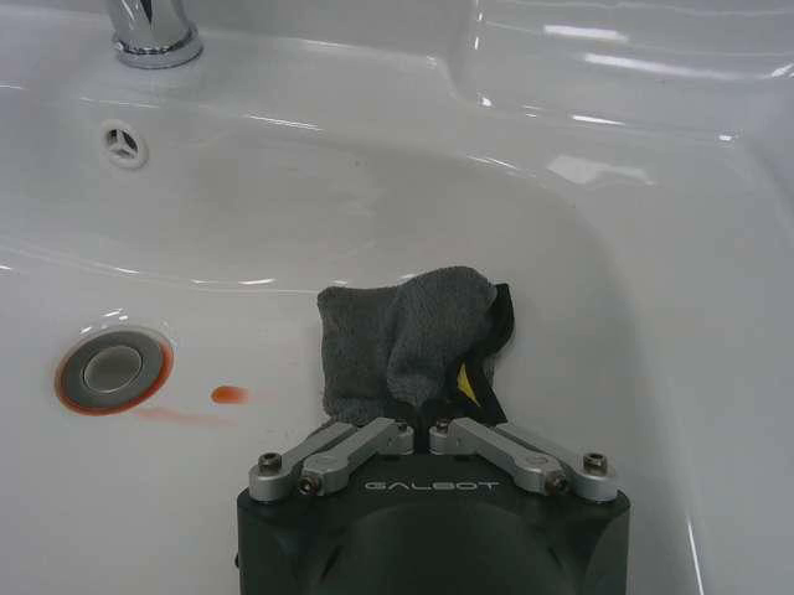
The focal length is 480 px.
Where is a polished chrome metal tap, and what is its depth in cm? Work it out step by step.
Location: (151, 26)
Opposite edges: (113, 34), (197, 34)
Size in pixels = 197 - 113 = 84 px
True size ≈ 4.6 cm
Distance from the camera = focal length × true size / size in pixels = 480 × 4.6 / 84 = 26.3 cm
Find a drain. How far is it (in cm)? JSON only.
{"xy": [111, 368], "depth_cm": 29.7}
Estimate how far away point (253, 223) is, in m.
0.293
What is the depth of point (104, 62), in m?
0.286
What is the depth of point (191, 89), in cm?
27.3
